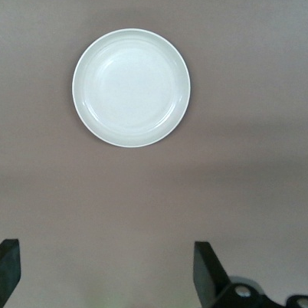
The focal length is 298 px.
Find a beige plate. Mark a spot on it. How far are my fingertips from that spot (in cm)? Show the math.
Where the fingertips would meet: at (109, 247), depth ≈ 16.4 cm
Beige plate: at (131, 87), depth ≈ 51.8 cm
Forward = object depth − fingertip depth = 51.8 − 16.4 = 35.4 cm
Right of the fingertips ≈ 1.5 cm
Down from the fingertips ≈ -15.1 cm
Total distance = √(forward² + right² + down²) = √(35.4² + 1.5² + (-15.1)²) = 38.5 cm
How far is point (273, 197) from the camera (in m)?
0.575
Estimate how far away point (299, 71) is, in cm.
51.4
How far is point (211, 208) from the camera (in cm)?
58.2
